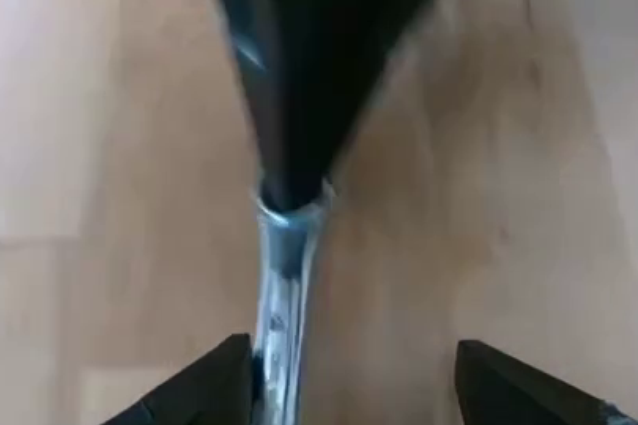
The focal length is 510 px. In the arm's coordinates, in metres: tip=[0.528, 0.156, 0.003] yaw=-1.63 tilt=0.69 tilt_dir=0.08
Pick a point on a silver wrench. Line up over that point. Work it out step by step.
Silver wrench: pixel (273, 353)
Spot straight below the gripper: (358, 354)
Gap right in the picture: about -0.018 m
Gap up in the picture: about 0.000 m
Picture right, in the arm's axes = (cos(yaw), sin(yaw)) = (cos(-1.63), sin(-1.63)) = (-0.059, -0.998)
Picture up, in the arm's axes = (-sin(yaw), cos(yaw)) = (0.998, -0.059)
Move = gap right * picture right + gap up * picture up = -0.018 * (-0.059, -0.998) + 0.000 * (0.998, -0.059) = (0.001, 0.018) m
New position = tip + move = (0.528, 0.156) + (0.001, 0.018) = (0.529, 0.174) m
Distance to move = sqrt(0.001^2 + 0.018^2) = 0.018 m
Lined up before the move (within 0.02 m)? 0.018 < 0.02, so yes
